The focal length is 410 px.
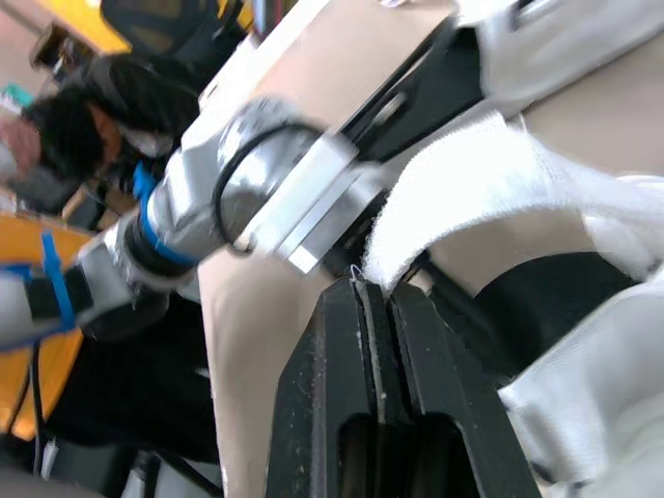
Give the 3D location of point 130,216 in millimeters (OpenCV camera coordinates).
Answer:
(-144, -23, 286)

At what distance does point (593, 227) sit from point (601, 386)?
8.2 centimetres

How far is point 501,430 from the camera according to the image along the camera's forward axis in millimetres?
56

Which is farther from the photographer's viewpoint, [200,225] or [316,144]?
[200,225]

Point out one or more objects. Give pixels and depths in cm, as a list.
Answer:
- white strap (467,167): 8.0 cm

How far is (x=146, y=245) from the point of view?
272 mm

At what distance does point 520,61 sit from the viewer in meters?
0.229

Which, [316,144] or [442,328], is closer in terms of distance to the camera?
[442,328]

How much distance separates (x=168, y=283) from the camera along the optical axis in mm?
298

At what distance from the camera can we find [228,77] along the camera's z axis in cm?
70.8

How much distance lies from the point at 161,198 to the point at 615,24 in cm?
28.2

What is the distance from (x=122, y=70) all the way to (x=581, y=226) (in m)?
1.093

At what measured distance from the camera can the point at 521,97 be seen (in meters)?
0.252

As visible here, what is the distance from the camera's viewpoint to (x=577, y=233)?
0.210 metres

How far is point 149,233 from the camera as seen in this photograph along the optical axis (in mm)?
267

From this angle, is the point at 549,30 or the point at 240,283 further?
the point at 240,283

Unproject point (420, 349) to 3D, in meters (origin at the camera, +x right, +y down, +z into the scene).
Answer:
(0.014, 0.016, 0.064)
